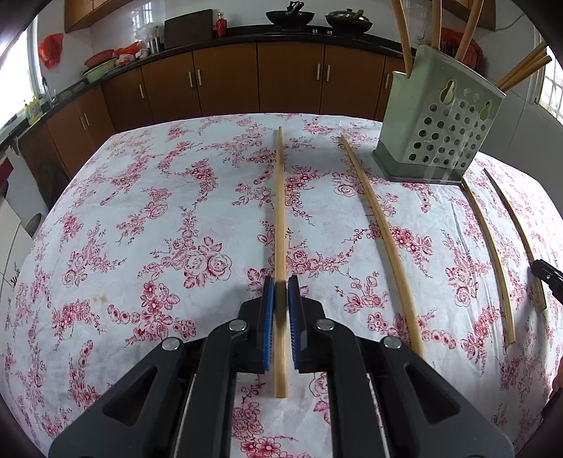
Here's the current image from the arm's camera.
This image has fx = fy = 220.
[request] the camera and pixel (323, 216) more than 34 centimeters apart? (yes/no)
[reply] No
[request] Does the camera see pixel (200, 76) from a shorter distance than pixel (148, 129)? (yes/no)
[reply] No
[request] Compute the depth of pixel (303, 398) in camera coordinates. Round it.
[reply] 9 centimeters
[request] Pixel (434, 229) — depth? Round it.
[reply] 16 centimeters
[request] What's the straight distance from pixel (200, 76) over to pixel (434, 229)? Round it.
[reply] 139 centimeters
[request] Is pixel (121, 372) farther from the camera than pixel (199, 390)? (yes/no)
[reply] Yes
